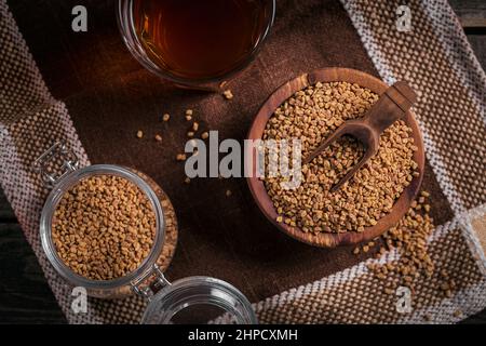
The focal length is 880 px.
Q: What is the depth value of the wooden bowl?
Options: 519 cm | 238 cm | 50 cm | 109 cm
A: 50 cm
Q: What is the depth value of the pile of fenugreek seeds seen at (337, 161)?
Options: 17 cm | 50 cm | 29 cm
A: 50 cm
Q: What is the depth value of the wooden scoop?
Options: 22 cm | 49 cm
A: 49 cm
Q: What is the depth value of the spot at (349, 181)?
Options: 50 cm | 106 cm
A: 50 cm
Q: What is the depth value of the glass jar seen at (157, 260)?
Options: 51 cm | 11 cm | 23 cm | 5 cm
A: 51 cm
Q: What is the depth value of the spot at (421, 278)?
Options: 227 cm | 109 cm | 53 cm
A: 53 cm
Q: At what distance from the camera does the spot at (474, 196) appear?
Options: 81 cm | 53 cm
A: 53 cm
